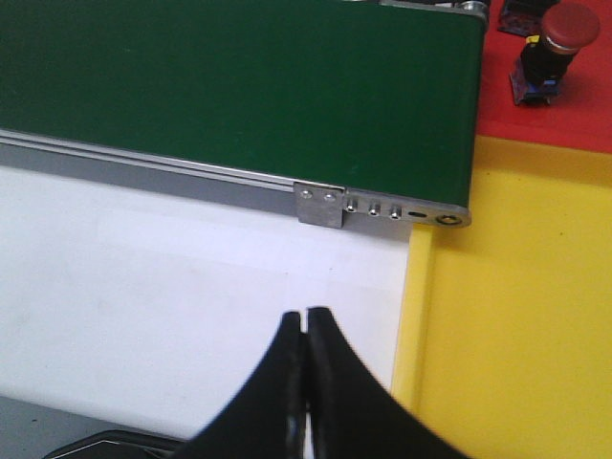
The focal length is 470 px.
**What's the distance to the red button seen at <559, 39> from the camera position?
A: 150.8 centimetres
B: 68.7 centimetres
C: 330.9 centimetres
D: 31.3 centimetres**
D

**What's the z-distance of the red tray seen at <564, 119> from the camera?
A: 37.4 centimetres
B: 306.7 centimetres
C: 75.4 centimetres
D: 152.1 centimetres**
A

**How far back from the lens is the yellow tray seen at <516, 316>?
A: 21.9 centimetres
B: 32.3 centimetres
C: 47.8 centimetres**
B

